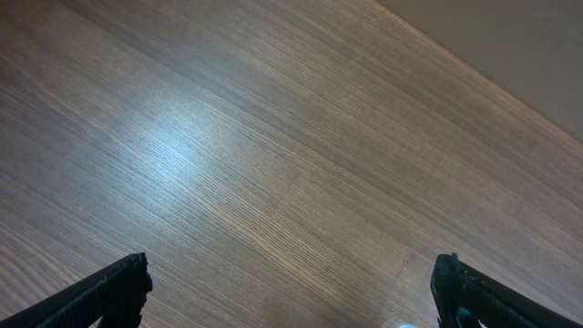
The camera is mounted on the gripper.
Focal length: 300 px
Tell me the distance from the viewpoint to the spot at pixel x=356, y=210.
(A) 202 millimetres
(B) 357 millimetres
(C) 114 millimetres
(B) 357 millimetres

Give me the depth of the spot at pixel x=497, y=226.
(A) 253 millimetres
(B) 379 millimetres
(B) 379 millimetres

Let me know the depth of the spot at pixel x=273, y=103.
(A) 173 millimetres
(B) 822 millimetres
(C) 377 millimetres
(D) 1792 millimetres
(C) 377 millimetres

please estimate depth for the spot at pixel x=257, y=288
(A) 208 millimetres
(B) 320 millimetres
(B) 320 millimetres

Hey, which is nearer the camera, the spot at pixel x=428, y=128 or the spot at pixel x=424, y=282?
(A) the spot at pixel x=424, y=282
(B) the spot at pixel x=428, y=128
(A) the spot at pixel x=424, y=282

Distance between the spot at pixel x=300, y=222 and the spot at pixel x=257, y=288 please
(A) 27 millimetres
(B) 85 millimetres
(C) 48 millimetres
(B) 85 millimetres

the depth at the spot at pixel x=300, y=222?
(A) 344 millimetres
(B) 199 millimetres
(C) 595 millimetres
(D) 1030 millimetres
(A) 344 millimetres

